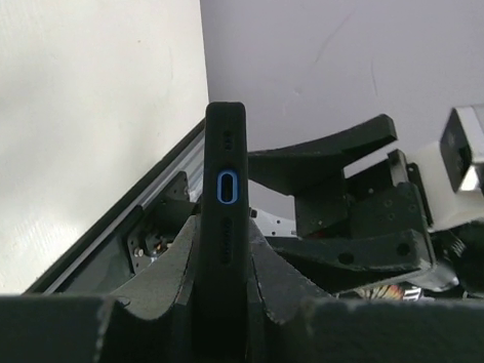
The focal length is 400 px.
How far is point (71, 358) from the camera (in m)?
0.032
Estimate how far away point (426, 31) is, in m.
0.652
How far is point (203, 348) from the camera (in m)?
0.094
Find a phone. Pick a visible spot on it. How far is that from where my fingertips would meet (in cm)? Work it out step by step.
Where the fingertips would meet: at (222, 223), depth ~ 14.9 cm
Phone: at (225, 160), depth ~ 10.9 cm
Ahead = object depth - fingertip depth = 10.9 - 14.9 = -4.0 cm
Right of the fingertips ~ 0.1 cm
Down from the fingertips ~ -2.1 cm
Total distance = sqrt(ahead**2 + right**2 + down**2) = sqrt((-4.0)**2 + 0.1**2 + (-2.1)**2) = 4.5 cm
